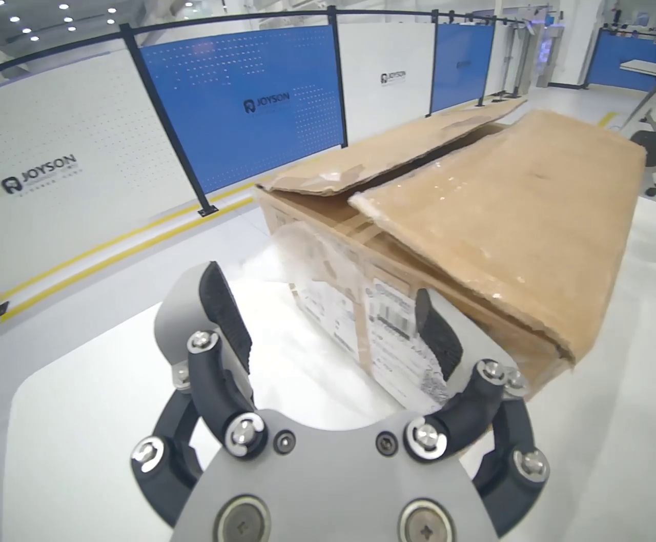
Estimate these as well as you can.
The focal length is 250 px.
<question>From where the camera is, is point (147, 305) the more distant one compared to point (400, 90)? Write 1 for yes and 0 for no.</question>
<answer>0</answer>
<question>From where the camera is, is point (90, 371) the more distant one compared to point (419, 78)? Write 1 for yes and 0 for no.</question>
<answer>0</answer>
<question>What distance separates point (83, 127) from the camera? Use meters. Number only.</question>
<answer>1.29</answer>
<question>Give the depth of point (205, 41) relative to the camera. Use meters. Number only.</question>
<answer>1.45</answer>
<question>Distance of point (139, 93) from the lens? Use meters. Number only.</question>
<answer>1.38</answer>
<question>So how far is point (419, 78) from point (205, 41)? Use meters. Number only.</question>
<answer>2.29</answer>
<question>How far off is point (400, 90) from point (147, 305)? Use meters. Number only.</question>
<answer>3.06</answer>
